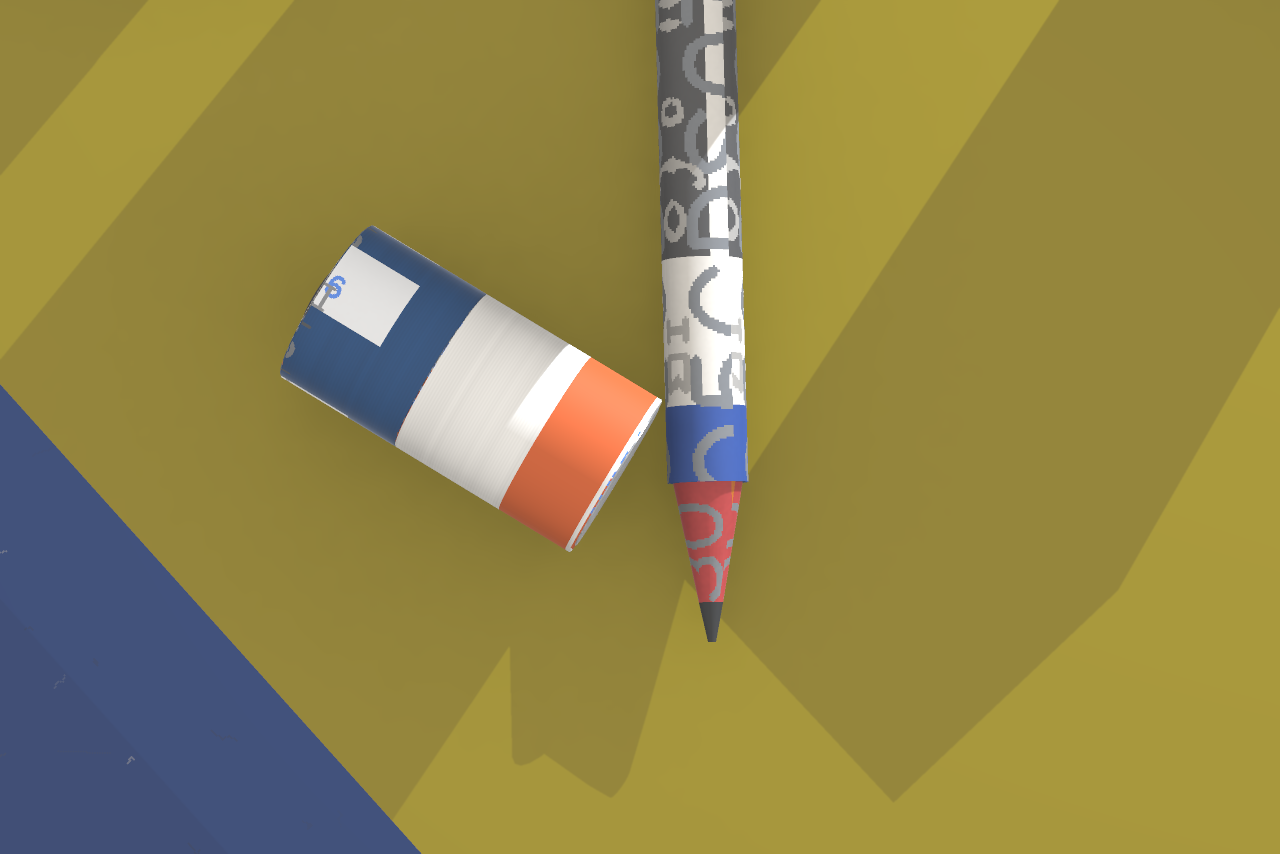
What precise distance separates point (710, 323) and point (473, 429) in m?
0.040

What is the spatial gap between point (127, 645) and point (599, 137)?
593 millimetres

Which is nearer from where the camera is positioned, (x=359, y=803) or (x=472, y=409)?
(x=472, y=409)

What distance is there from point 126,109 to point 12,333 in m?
0.038

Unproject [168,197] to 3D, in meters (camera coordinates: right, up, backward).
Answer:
(-0.071, 0.035, -0.462)

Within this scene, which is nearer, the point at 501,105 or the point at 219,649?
the point at 501,105

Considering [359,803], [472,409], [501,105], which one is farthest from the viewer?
[359,803]

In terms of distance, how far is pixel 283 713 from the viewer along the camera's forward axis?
101.9 centimetres

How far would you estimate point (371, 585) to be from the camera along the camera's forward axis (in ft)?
1.505

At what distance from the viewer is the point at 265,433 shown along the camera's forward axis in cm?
46.0

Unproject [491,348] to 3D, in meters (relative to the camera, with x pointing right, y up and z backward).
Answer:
(-0.021, 0.011, -0.436)

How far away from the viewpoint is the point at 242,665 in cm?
102.0

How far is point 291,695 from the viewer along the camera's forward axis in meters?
0.458

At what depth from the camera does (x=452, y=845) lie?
0.456 meters

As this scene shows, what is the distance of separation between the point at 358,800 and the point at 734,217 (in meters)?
0.595

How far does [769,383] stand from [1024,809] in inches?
2.92

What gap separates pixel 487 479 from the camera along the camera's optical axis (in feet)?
1.439

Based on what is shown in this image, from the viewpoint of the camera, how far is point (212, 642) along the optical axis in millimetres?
1020

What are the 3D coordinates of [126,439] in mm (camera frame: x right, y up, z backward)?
(-77, -2, -460)

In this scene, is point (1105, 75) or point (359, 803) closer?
point (1105, 75)

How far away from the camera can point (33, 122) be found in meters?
0.463

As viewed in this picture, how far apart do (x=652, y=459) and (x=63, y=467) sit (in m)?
0.596

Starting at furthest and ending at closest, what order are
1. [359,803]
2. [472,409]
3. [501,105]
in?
1. [359,803]
2. [501,105]
3. [472,409]
